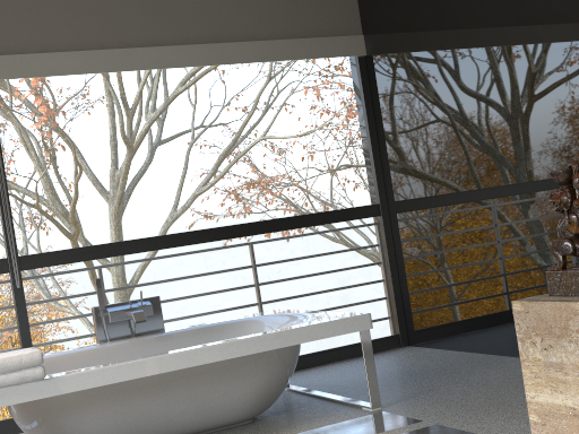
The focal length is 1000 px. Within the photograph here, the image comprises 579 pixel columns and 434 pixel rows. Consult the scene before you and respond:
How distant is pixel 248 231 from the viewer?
23.0ft

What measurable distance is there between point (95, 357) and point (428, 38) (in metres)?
2.90

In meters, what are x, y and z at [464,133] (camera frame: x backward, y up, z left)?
(-6.30, 0.53, -1.11)

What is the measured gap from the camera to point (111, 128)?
20.0 meters

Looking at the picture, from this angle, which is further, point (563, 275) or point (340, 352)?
point (340, 352)

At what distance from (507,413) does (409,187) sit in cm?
272

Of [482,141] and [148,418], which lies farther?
[482,141]

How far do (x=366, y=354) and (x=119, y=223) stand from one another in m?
15.2

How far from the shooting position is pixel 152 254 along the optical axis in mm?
19921

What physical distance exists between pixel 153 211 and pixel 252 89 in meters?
1.55

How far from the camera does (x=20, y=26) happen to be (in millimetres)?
6537

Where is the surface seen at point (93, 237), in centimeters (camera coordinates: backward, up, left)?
(-825, -17, 155)

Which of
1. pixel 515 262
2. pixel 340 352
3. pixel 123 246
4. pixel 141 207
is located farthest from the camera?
pixel 141 207

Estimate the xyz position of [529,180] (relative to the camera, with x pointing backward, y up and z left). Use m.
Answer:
(-5.71, 0.21, -1.39)

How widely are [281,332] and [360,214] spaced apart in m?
2.46

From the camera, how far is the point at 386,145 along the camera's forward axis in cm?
730

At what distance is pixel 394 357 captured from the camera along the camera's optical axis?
6948 millimetres

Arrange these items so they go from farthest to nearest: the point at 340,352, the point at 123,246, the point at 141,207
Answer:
the point at 141,207
the point at 340,352
the point at 123,246

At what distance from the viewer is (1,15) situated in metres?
6.50

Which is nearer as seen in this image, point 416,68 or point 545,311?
point 545,311

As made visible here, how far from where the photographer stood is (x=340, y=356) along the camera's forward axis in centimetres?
721

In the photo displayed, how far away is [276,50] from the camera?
7.14 m

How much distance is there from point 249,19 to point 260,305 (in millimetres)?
3921
